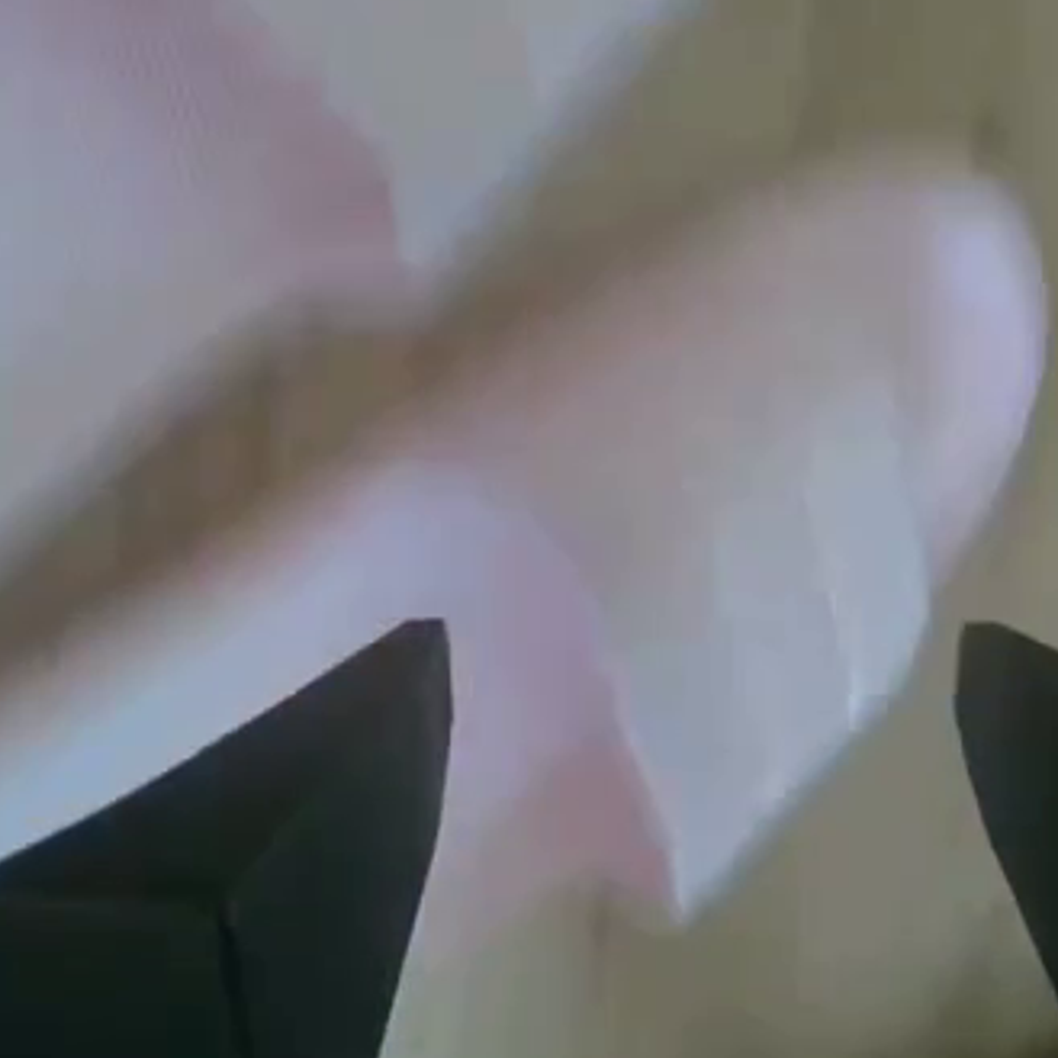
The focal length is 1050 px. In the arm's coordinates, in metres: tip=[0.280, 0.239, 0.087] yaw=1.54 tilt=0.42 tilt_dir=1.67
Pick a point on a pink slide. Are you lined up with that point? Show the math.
Pink slide: at (664, 503)
Going straight down, the gripper lands at: (470, 451)
Error right in the picture ≈ 0.042 m
Error up in the picture ≈ -0.016 m
Picture right, in the arm's axes = (cos(yaw), sin(yaw)) = (cos(1.54), sin(1.54)) = (0.031, 1.000)
Picture up, in the arm's axes = (-sin(yaw), cos(yaw)) = (-1.000, 0.031)
Move = error right × picture right + error up × picture up = 0.042 × (0.031, 1.000) + (-0.016) × (-1.000, 0.031) = (0.017, 0.042) m
Goal = tip + move = (0.280, 0.239) + (0.017, 0.042) = (0.297, 0.281) m
Distance to move = √(0.017² + 0.042²) = 0.045 m
Lined up (within 0.02 m)? 0.045 ≥ 0.02, so no
